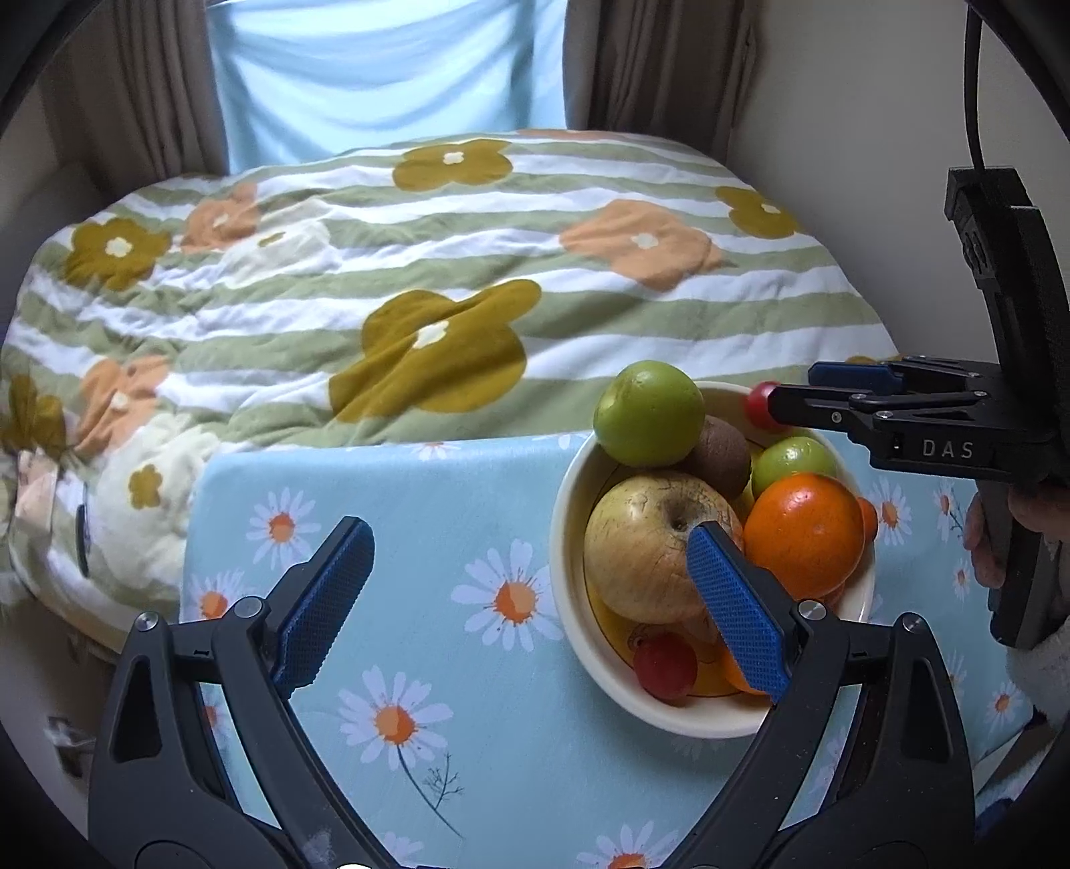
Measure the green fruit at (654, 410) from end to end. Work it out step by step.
True size ≈ 5.0 cm
Endpoints: (620, 462), (681, 372)
Size in the image = √((681 − 620)² + (462 − 372)²) = 109 px
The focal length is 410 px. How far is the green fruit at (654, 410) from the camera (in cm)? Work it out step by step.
Depth = focal length × true size / size in the image = 410 × 5.0 / 109 = 18.8 cm
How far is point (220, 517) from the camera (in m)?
0.20
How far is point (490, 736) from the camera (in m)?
0.15
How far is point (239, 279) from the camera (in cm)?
59.7
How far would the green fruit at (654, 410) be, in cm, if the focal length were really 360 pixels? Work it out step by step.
Depth = focal length × true size / size in the image = 360 × 5.0 / 109 = 16.5 cm
